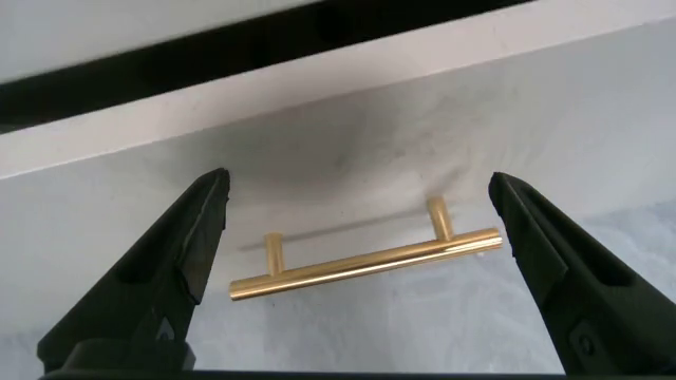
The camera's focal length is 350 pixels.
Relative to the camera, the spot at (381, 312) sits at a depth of 60.4 cm.
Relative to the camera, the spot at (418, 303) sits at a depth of 59.8 cm.
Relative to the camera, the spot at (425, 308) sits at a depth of 59.3 cm.
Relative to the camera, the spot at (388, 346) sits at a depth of 58.3 cm.
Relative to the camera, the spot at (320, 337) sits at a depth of 61.1 cm.
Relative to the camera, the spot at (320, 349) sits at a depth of 60.4 cm.
